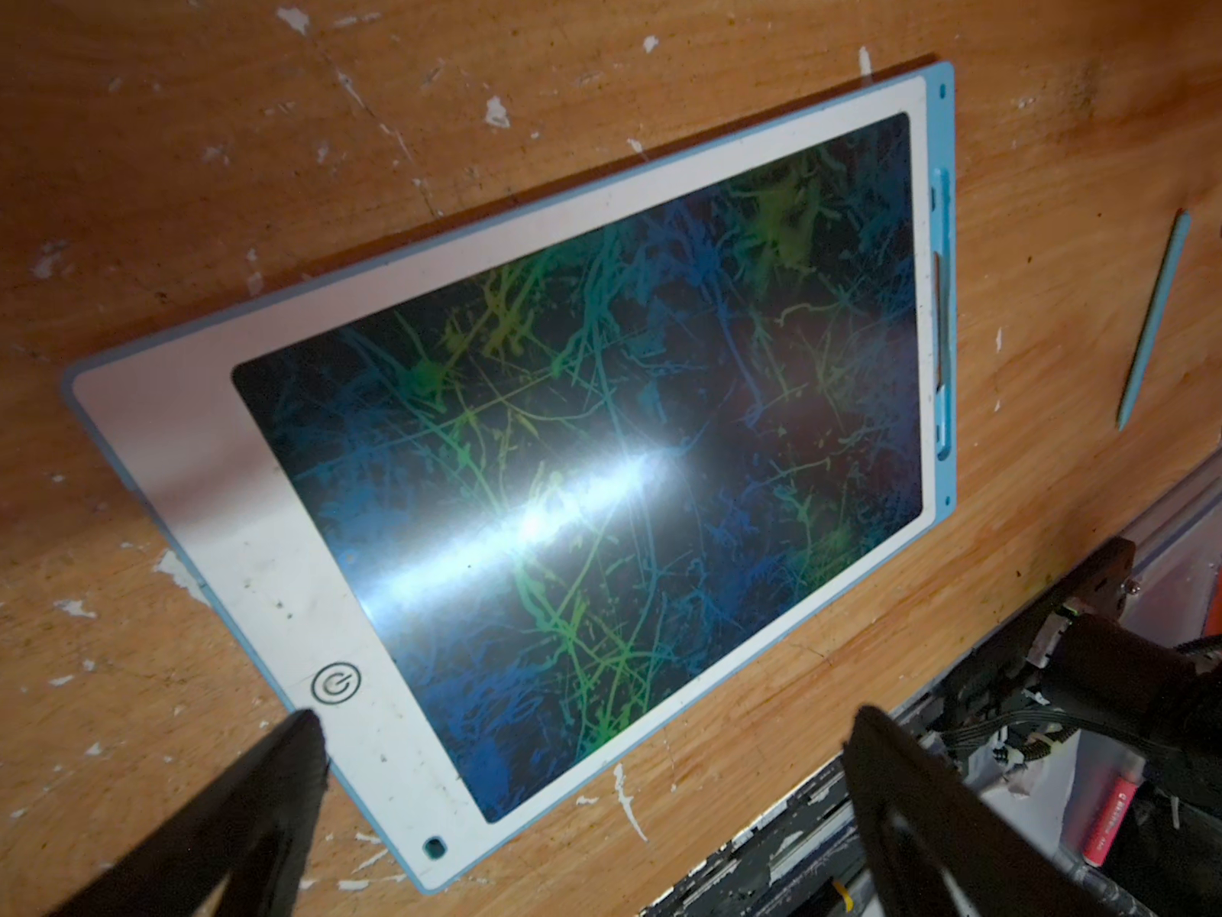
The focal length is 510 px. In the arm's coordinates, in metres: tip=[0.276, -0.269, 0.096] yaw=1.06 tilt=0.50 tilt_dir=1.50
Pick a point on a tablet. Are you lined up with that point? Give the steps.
Tablet: at (513, 472)
Spot straight below the gripper: (475, 562)
Offset right in the image ≈ 0.013 m
Offset up in the image ≈ 0.026 m
Image right, in the arm's axes = (cos(yaw), sin(yaw)) = (cos(1.06), sin(1.06)) = (0.489, 0.872)
Image up, in the arm's axes = (-sin(yaw), cos(yaw)) = (-0.872, 0.489)
Move = offset right × image right + offset up × image up = 0.013 × (0.489, 0.872) + 0.026 × (-0.872, 0.489) = (-0.016, 0.024) m
New position = tip + move = (0.276, -0.269) + (-0.016, 0.024) = (0.260, -0.245) m
Distance to move = √((-0.016)² + 0.024²) = 0.029 m
Lined up (within 0.02 m)? 0.029 ≥ 0.02, so no
